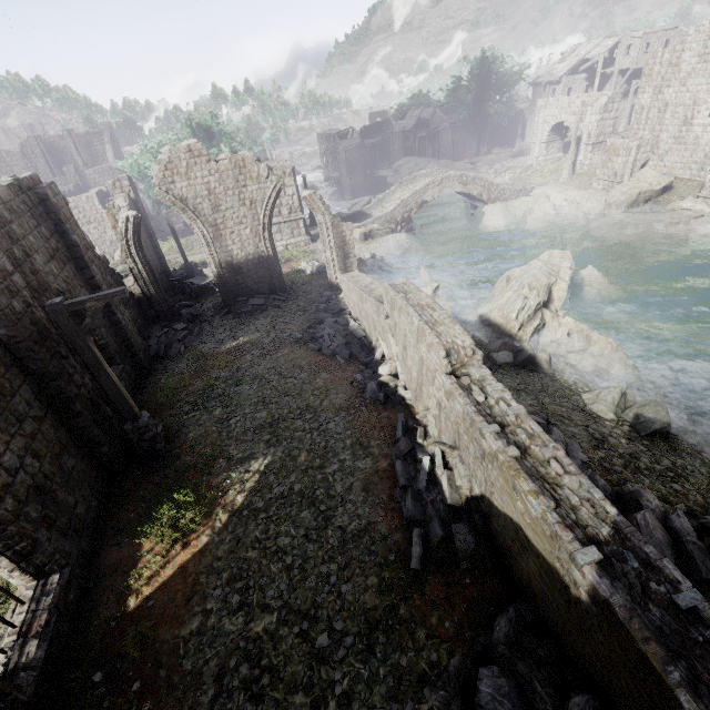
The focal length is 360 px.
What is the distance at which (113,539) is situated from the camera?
26.1ft

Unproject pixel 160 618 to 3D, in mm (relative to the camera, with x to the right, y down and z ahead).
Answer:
(-3513, 4755, 6406)

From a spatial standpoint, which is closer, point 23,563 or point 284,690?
point 284,690

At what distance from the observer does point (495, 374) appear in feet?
39.9

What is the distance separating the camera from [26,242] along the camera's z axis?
9.27 m

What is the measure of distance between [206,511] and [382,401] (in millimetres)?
5186

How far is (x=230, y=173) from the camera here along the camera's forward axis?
1596 centimetres

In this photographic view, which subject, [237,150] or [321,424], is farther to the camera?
[237,150]

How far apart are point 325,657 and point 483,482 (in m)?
3.69

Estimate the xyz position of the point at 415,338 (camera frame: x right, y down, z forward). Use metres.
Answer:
(1.51, -0.40, 8.87)

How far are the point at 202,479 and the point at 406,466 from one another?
5.19 metres

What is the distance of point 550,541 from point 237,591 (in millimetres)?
5483

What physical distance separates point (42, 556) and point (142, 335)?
11.4 metres

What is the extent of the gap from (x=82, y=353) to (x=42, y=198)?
6145 millimetres

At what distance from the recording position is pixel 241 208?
16.8 meters

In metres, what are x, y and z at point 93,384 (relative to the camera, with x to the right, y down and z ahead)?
(-7.67, 0.86, 10.42)

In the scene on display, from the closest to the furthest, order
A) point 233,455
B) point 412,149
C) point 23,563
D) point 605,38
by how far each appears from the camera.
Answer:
point 23,563, point 233,455, point 605,38, point 412,149

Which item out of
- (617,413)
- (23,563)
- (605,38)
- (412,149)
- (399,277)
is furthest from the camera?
(412,149)

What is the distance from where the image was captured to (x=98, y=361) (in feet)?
27.8

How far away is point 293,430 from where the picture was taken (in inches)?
392

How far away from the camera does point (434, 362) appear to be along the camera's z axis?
26.0 feet

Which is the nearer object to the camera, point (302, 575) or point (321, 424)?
point (302, 575)

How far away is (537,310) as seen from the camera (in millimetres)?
15125
